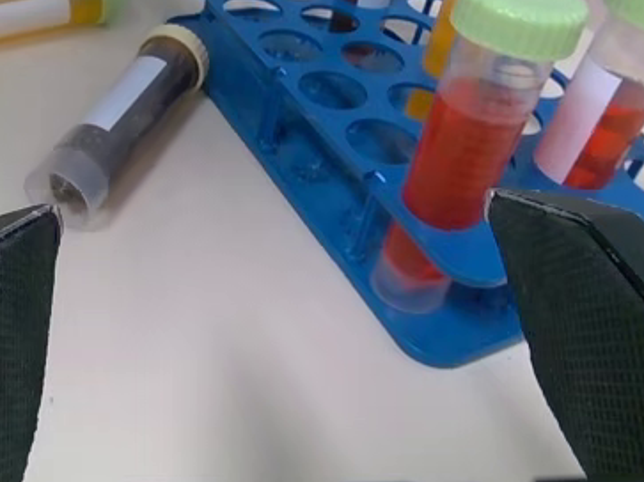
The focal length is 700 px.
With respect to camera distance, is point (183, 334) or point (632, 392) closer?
point (632, 392)

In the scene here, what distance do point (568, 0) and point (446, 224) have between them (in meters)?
0.074

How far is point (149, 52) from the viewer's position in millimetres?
307

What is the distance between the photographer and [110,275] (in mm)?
243

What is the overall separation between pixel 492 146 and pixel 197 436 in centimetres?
12.2

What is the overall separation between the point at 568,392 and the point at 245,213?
0.207 metres

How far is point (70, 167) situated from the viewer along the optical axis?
0.806 ft

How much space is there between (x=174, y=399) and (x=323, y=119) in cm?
11.5

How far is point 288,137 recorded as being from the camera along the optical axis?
31.2 cm

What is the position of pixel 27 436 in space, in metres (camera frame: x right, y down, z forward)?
(-0.035, 0.024, 0.080)

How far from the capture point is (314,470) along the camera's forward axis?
210 millimetres

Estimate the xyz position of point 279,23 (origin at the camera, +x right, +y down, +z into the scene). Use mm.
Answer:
(-19, -97, 310)

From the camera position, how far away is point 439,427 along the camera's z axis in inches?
9.22

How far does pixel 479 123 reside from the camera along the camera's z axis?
8.14 inches

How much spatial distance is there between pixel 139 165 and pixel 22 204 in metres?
0.054

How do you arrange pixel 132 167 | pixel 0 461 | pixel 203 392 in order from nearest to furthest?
pixel 0 461 → pixel 203 392 → pixel 132 167

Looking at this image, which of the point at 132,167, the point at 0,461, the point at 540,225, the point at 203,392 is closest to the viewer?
the point at 0,461

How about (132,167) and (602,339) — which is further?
(132,167)

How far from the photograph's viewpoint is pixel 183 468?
0.199 m

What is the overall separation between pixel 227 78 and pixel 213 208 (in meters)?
0.074

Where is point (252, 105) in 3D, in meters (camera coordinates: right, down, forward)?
(-0.031, -0.060, 0.310)

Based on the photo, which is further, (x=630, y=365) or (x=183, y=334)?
(x=183, y=334)

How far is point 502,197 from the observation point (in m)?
0.107
